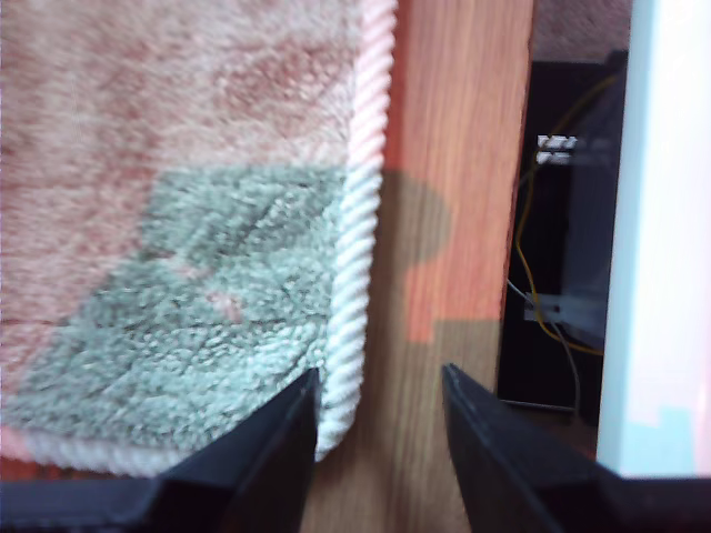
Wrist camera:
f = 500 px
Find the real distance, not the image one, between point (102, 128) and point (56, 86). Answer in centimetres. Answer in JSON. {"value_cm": 2.1}
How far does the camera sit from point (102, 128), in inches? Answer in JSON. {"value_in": 6.3}
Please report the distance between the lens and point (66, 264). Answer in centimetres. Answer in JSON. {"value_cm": 16.1}
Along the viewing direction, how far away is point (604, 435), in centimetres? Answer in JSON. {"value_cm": 15.3}
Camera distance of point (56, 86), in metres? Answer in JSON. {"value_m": 0.161}
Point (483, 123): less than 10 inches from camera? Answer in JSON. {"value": true}
